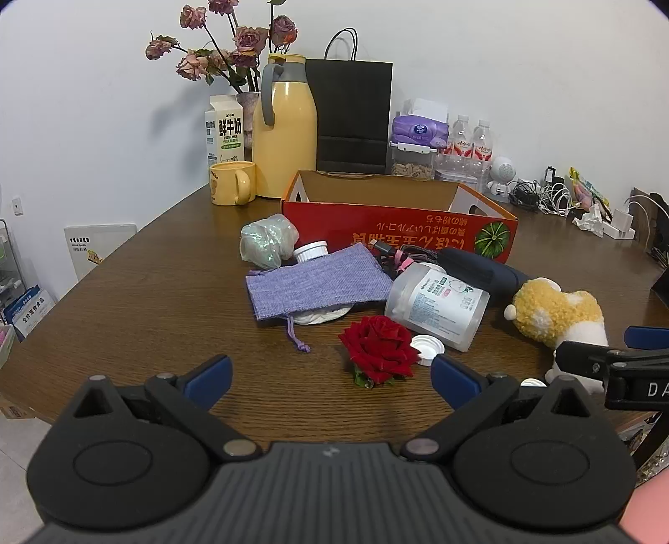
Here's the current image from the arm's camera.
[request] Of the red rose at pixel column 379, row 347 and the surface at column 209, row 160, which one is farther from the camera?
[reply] surface at column 209, row 160
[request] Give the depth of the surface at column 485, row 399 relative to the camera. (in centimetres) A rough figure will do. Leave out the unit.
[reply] 8
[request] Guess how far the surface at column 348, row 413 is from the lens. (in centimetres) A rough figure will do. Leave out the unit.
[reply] 20
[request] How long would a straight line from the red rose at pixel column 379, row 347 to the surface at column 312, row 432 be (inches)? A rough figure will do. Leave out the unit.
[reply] 3
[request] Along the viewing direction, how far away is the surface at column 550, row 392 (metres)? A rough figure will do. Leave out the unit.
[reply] 0.07
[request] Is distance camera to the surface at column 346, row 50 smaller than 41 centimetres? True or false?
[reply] false
